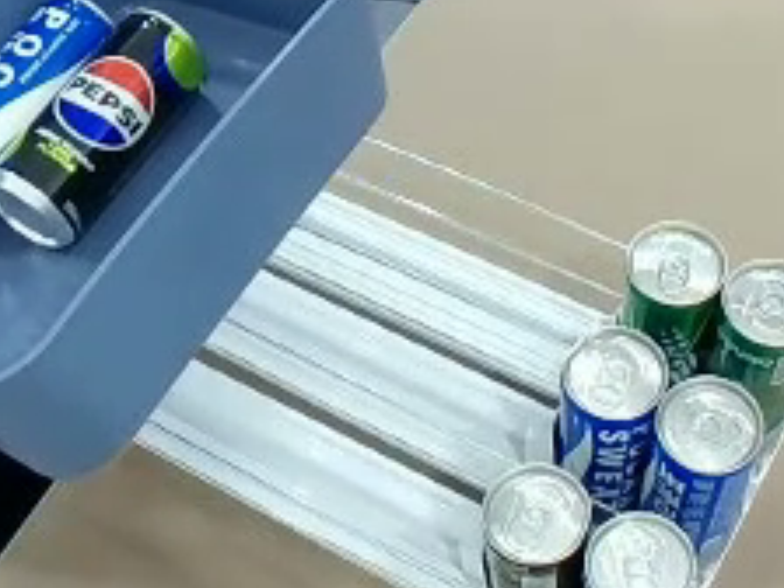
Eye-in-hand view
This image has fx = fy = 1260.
**Is the black can at (106, 117) too broad to fit between fingers with a 3 cm opening? Answer yes or no.**
yes

**Is the blue-and-white can at (705, 425) found to the left or right of the black can at (106, 117) in this wrist-cam image?**
right

**The blue-and-white can at (705, 425) won't move. To reach it, does the black can at (106, 117) go up or down in the image?**
down

